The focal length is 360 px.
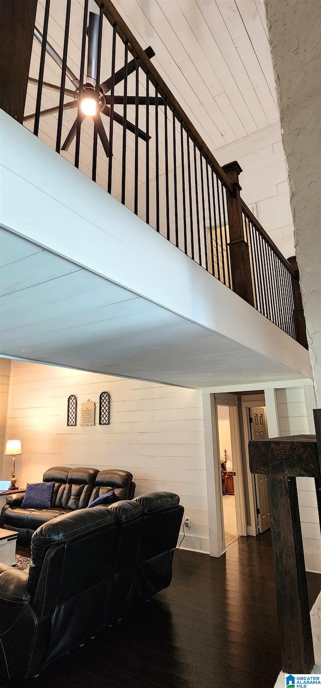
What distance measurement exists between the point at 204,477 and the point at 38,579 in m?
3.01

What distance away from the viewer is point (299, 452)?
94 cm

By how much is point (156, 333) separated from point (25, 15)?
55.9 inches

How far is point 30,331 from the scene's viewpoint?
208 cm

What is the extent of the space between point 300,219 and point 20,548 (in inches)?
221

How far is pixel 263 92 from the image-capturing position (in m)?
4.33

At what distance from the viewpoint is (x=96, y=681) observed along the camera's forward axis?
2.31 meters

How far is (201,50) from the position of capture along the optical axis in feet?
12.6

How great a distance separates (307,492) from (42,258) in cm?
412

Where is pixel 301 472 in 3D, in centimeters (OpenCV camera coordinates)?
(37, 33, 94)

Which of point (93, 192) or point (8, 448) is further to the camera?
point (8, 448)

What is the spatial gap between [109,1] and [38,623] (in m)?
3.29

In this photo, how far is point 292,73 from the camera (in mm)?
1003

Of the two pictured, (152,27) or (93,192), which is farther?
(152,27)

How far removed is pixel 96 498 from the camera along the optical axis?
204 inches

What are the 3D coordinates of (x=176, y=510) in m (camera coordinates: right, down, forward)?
(0.15, 1.58, 3.43)

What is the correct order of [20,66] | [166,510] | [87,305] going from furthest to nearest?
[166,510]
[87,305]
[20,66]

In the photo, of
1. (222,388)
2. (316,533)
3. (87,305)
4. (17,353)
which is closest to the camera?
(87,305)

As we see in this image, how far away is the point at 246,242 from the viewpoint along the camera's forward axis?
2.88 m

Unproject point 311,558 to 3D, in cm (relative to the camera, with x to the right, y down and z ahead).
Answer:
(173, 246, 413)

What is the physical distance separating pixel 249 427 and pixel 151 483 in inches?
72.2

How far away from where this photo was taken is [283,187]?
16.8 ft

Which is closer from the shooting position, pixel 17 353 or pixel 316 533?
pixel 17 353
